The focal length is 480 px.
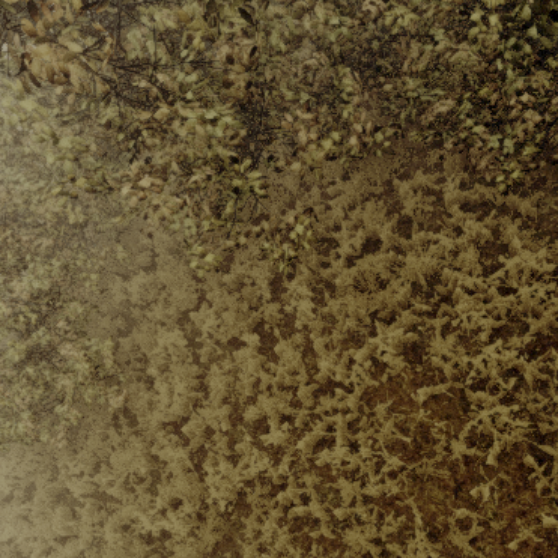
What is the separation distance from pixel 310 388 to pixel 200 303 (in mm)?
2843

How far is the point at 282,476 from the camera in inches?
264

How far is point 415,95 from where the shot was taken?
635 centimetres

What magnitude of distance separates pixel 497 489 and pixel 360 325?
2.70 m

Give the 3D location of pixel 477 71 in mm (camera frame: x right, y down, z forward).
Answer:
(2035, -2148, 5592)

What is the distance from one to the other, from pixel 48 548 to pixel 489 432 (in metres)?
7.36

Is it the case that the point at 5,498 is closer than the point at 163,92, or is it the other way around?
the point at 163,92

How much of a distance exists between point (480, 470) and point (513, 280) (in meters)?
2.26

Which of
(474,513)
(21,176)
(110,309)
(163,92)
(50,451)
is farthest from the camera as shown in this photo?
(110,309)

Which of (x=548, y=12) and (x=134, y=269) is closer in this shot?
(x=548, y=12)

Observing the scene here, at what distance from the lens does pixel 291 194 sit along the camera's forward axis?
9.07m

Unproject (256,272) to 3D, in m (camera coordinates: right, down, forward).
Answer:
(-0.42, -0.07, 8.06)

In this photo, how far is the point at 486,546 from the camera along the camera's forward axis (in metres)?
5.48

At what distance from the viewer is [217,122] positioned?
193 inches

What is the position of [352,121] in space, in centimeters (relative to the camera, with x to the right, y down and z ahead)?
(89, -200, 657)

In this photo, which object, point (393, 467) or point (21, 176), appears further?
point (21, 176)

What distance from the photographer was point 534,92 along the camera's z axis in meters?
5.71

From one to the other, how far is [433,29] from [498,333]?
12.0ft

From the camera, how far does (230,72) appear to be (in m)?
5.03

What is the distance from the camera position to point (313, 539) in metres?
6.16

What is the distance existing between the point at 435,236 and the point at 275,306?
8.00 feet

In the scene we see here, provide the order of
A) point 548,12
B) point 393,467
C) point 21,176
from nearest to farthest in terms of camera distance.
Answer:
point 548,12, point 393,467, point 21,176

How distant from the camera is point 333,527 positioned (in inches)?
239
